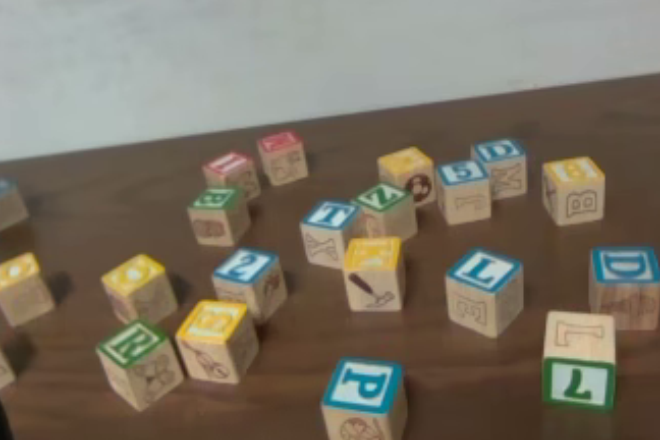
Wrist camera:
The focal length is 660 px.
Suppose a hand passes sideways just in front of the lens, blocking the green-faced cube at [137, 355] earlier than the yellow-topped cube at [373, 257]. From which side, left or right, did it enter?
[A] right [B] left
B
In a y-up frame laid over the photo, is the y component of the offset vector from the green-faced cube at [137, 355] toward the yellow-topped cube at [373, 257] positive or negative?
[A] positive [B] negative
A
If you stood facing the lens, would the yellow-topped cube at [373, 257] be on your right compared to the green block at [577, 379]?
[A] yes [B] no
A
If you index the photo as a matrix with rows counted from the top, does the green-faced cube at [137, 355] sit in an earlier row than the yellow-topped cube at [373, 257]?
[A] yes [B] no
B
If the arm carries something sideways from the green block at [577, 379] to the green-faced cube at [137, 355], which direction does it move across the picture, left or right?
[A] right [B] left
B
